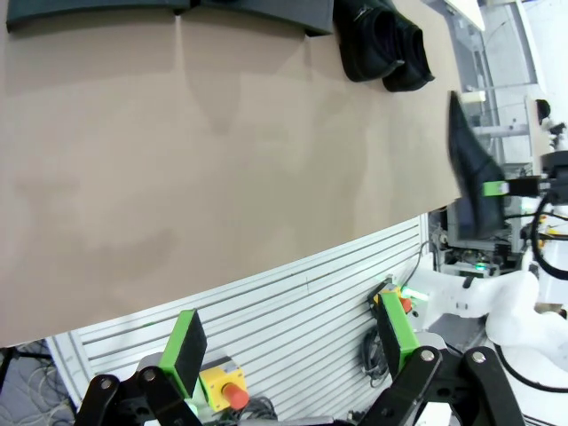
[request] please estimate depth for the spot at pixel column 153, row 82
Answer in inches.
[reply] Close to 13.7in.
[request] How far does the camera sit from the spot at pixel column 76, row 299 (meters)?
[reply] Estimated at 0.306m.
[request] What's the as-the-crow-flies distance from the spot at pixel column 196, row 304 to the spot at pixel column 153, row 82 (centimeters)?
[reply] That's roughly 37.6cm.
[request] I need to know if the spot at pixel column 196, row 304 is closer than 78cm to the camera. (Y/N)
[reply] Y
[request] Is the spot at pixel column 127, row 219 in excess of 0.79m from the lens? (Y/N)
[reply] N
